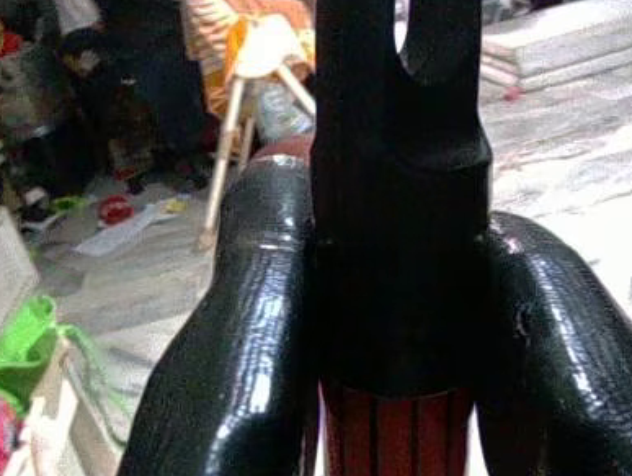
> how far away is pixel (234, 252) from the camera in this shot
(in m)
Approximately 0.079 m.
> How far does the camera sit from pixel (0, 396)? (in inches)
33.3 in, roughly.
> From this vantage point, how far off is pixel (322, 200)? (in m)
0.076 m or so.
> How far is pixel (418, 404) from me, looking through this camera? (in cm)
8.5 cm.
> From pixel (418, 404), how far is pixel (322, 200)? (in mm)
Roughly 29 mm in a straight line.
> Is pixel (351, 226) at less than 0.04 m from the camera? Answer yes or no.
no
